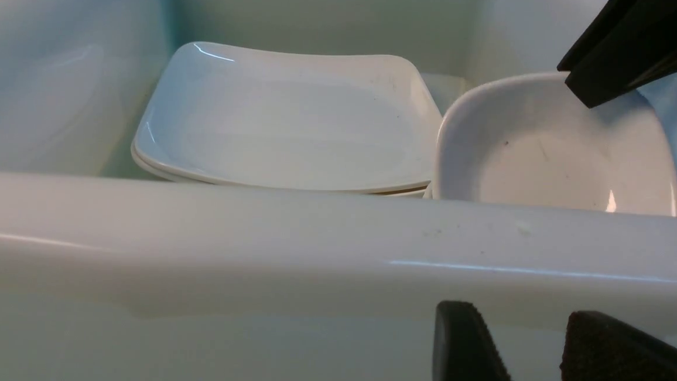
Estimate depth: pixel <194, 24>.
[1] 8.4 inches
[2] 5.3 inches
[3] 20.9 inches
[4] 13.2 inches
[3]
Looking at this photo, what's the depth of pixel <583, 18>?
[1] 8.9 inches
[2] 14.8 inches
[2]
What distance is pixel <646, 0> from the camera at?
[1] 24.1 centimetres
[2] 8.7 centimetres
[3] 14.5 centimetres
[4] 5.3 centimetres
[1]
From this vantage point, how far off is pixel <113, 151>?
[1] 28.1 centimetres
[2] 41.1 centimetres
[2]
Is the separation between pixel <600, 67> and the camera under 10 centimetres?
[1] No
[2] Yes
[1]
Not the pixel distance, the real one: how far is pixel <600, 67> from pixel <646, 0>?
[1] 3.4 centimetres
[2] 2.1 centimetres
[1]
